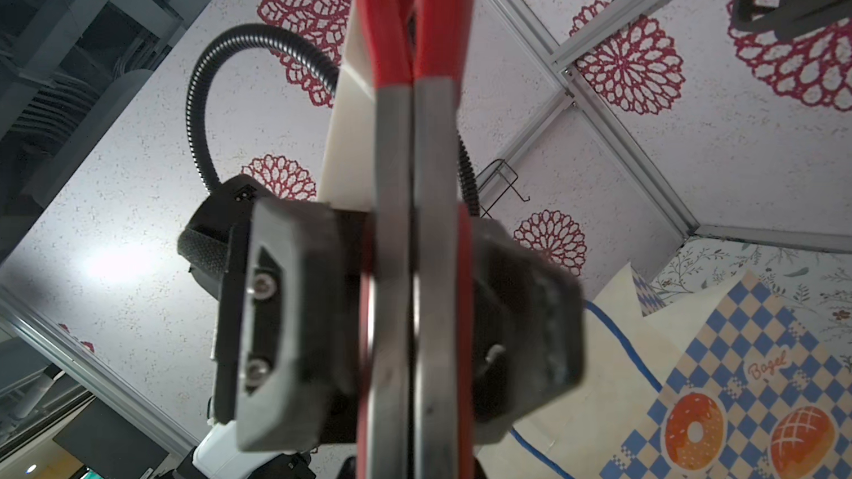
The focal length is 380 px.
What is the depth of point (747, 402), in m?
0.25
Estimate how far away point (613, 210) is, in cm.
79.7
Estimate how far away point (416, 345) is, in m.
0.07
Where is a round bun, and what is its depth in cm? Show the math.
Position in the image: (804, 435)
Opposite edges: (773, 469), (828, 415)
Size in pixels = sqrt((828 - 773)^2 + (469 - 415)^2) = 77 px
Real size: about 5.3 cm
Distance from the camera = focal length * real size / size in pixels = 380 * 5.3 / 77 = 26.2 cm
